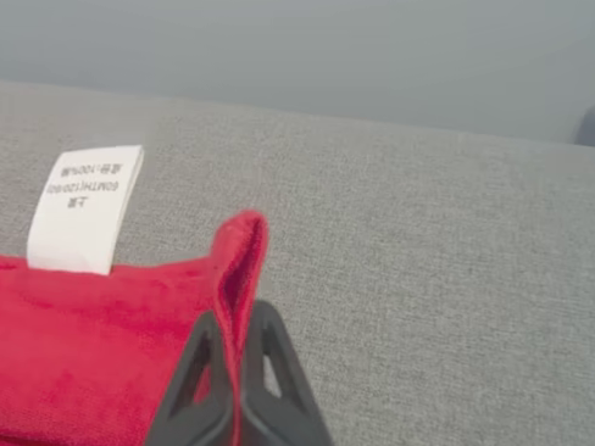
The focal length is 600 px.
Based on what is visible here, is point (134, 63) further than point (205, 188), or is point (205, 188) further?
point (134, 63)

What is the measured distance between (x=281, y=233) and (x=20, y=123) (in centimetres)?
17.8

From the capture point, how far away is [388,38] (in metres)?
0.612

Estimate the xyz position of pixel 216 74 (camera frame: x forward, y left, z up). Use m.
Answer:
(0.685, 0.093, 0.166)

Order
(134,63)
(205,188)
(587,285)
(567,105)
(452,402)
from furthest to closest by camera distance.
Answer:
(134,63)
(567,105)
(205,188)
(587,285)
(452,402)

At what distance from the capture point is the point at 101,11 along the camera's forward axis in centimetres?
67.0

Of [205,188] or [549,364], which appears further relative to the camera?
[205,188]

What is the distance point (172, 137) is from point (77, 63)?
47.3 cm

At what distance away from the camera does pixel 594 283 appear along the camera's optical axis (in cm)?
24.5

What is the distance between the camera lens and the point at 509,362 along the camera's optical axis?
0.212m

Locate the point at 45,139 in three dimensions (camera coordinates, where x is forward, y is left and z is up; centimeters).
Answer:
(31.7, 13.7, 4.5)

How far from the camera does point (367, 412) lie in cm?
19.3

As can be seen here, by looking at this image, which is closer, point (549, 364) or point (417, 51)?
point (549, 364)

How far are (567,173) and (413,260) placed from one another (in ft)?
0.351

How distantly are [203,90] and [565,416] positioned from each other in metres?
0.579

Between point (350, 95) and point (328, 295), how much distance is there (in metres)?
0.460

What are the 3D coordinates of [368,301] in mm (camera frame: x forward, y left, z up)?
(231, -26, -30)

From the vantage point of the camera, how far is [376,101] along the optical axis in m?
0.657

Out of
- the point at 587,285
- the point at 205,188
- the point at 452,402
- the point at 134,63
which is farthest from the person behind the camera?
the point at 134,63

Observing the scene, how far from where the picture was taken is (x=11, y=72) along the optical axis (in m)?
0.755

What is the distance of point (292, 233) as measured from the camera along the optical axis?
26.0 centimetres

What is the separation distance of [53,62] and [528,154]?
60.7cm

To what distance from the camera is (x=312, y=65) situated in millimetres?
648
